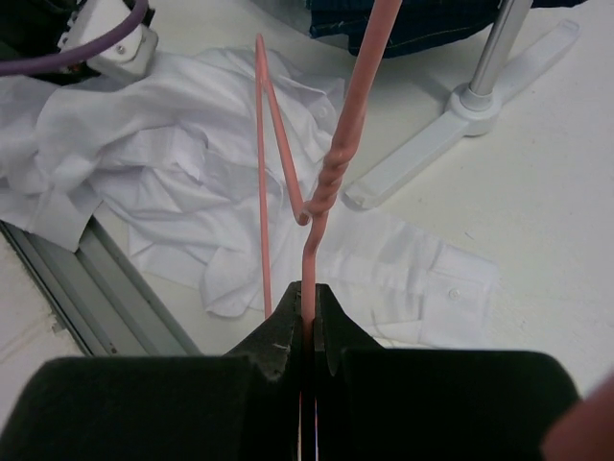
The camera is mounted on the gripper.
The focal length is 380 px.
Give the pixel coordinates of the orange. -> Not found.
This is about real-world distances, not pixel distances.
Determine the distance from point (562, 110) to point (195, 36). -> 18.6 inches.
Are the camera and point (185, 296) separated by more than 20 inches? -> Nope.
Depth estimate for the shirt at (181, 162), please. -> 13.2 inches.
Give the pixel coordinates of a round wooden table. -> Round wooden table not visible.
